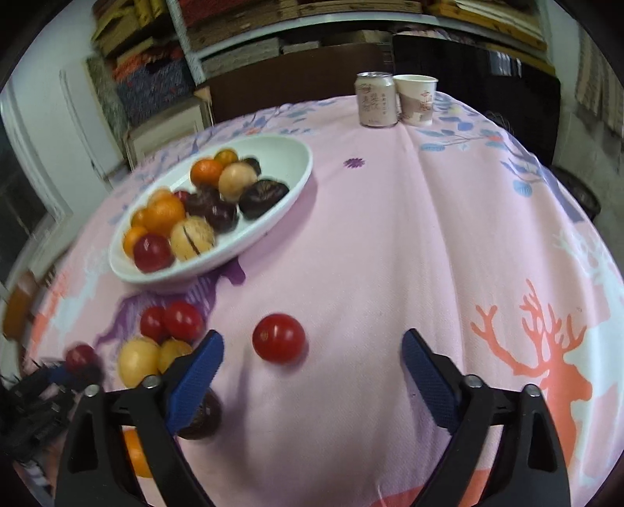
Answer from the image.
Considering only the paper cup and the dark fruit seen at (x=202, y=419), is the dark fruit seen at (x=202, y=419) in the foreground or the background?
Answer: The foreground
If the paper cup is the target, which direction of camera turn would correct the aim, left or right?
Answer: Right
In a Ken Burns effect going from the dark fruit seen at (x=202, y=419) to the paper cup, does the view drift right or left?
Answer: Right
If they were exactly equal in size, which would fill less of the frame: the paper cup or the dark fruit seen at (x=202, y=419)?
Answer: The paper cup
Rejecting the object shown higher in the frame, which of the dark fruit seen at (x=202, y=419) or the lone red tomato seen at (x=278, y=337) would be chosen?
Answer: The dark fruit
